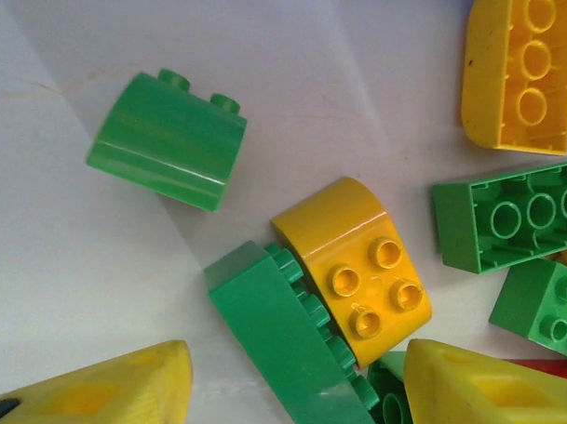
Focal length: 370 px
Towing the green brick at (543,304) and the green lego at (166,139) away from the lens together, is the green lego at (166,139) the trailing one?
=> yes
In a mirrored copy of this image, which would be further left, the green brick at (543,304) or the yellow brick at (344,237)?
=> the green brick
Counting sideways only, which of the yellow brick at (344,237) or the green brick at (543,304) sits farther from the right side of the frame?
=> the yellow brick
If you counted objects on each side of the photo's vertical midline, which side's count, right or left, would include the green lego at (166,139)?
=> left
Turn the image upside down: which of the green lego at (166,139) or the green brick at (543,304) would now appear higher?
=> the green brick
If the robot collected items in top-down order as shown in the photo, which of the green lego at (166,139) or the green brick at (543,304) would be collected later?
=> the green brick
